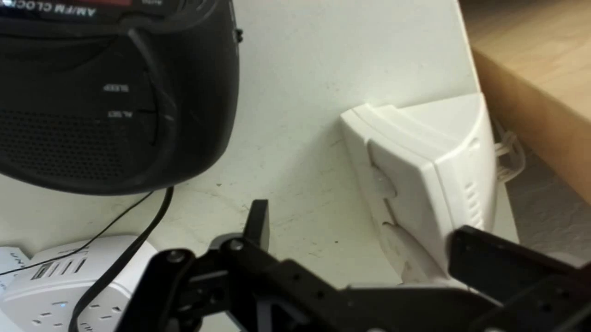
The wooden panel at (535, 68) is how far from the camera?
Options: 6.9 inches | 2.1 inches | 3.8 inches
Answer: 6.9 inches
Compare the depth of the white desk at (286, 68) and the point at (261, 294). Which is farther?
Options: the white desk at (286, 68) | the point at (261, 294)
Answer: the white desk at (286, 68)
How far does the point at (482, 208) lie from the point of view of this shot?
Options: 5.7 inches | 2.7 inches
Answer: 5.7 inches
